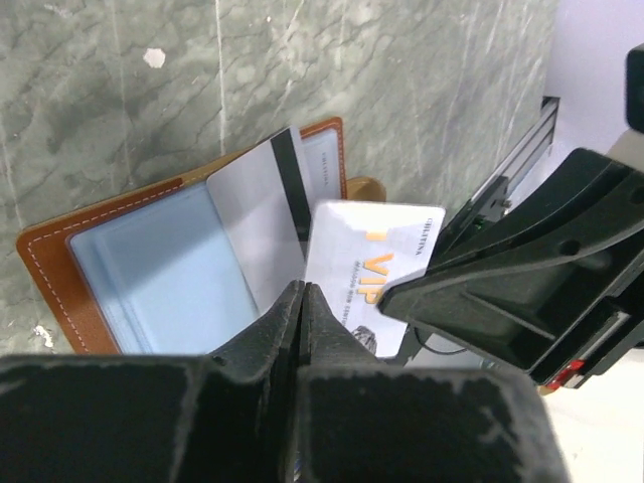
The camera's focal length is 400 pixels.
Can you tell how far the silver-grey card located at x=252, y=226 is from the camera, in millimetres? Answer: 181 mm
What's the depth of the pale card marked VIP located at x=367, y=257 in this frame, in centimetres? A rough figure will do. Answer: 16 cm
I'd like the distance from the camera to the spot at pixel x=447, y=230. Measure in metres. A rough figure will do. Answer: 0.39 m
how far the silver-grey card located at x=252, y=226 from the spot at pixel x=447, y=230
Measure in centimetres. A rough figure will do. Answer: 26 cm
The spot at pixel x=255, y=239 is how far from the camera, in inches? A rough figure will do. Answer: 7 in
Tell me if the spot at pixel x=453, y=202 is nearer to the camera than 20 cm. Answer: no
